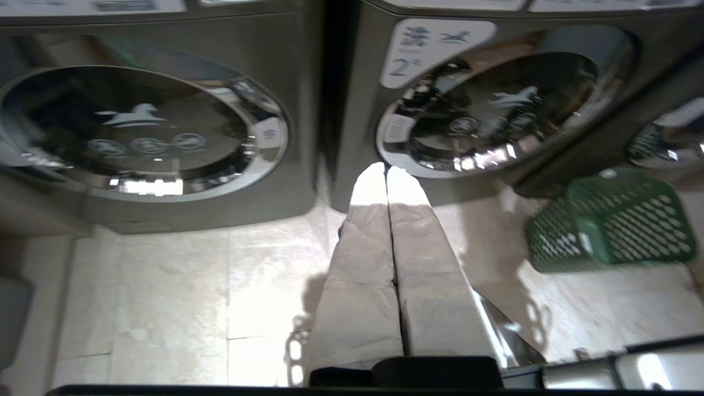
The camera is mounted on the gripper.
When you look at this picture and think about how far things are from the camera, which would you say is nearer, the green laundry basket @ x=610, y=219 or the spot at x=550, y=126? The spot at x=550, y=126
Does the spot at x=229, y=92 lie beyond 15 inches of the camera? Yes
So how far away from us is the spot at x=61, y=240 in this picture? 43.0 inches
